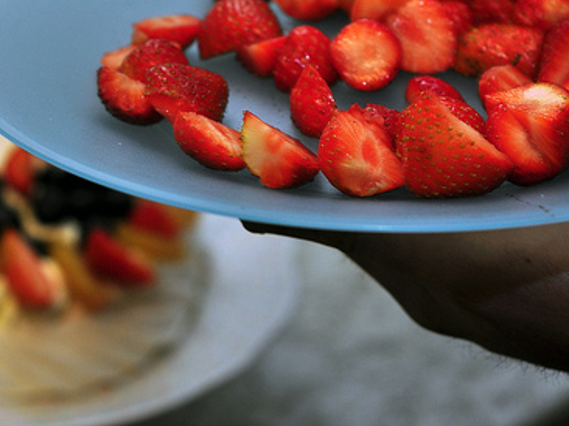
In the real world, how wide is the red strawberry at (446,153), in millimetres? 29 millimetres.
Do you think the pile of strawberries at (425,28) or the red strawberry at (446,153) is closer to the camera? The red strawberry.
